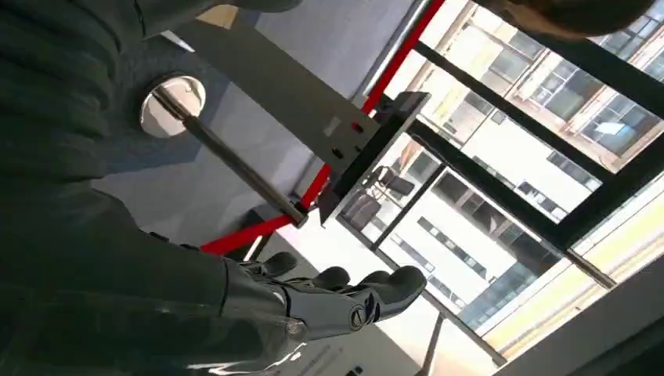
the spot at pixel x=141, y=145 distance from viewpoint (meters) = 1.6
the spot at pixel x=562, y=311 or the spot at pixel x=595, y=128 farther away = spot at pixel x=562, y=311
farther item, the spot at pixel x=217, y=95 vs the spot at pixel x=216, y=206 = spot at pixel x=216, y=206
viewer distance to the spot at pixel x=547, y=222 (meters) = 2.7
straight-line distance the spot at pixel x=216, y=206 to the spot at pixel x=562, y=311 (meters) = 3.4
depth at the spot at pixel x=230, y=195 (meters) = 2.6
